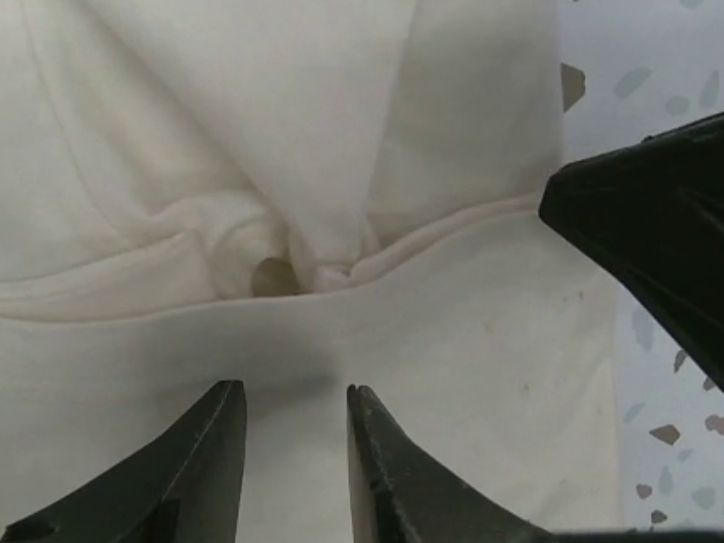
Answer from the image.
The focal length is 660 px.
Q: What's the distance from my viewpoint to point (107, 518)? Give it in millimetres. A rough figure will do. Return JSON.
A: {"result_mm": 74}
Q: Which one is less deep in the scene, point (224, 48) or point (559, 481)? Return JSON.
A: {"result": "point (224, 48)"}
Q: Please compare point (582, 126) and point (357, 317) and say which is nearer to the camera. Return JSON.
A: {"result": "point (357, 317)"}
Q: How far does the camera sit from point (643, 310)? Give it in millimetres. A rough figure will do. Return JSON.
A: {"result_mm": 247}
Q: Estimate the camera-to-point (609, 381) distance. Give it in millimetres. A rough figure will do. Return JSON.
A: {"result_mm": 230}
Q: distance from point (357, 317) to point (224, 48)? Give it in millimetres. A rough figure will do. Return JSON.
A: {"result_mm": 69}
